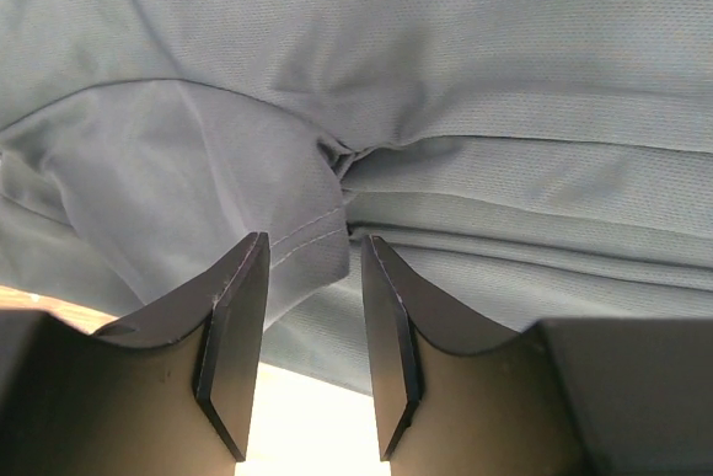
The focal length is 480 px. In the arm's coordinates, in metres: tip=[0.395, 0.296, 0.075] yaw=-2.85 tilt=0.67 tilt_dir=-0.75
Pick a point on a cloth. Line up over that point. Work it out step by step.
Cloth: pixel (460, 76)
Spot straight below the gripper: (335, 223)
Gap right in the picture ≈ 0.035 m
Gap up in the picture ≈ 0.049 m
Picture right, in the arm's axes = (cos(yaw), sin(yaw)) = (cos(-2.85), sin(-2.85)) = (-0.958, -0.287)
Picture up, in the arm's axes = (-sin(yaw), cos(yaw)) = (0.287, -0.958)
Move = gap right × picture right + gap up × picture up = 0.035 × (-0.958, -0.287) + 0.049 × (0.287, -0.958) = (-0.019, -0.057) m
New position = tip + move = (0.395, 0.296) + (-0.019, -0.057) = (0.376, 0.239) m
Length of the move = √((-0.019)² + (-0.057)²) = 0.060 m
Lined up before the move (within 0.02 m)? 0.060 ≥ 0.02, so no
